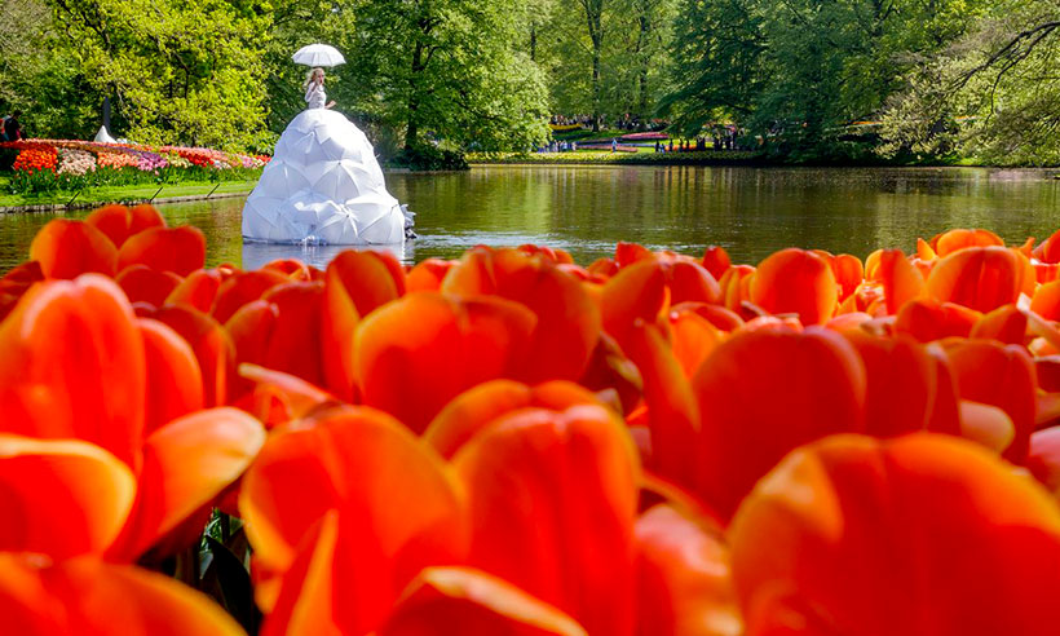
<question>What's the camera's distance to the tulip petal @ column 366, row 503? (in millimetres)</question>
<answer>Roughly 372mm.</answer>
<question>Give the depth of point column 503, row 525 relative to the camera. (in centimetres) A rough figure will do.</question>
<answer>Roughly 37cm.</answer>
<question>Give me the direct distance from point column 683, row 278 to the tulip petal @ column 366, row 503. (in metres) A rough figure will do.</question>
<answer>Roughly 0.11m.</answer>
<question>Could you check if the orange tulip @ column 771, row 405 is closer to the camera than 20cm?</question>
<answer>No.</answer>
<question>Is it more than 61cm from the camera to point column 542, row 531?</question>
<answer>No.</answer>
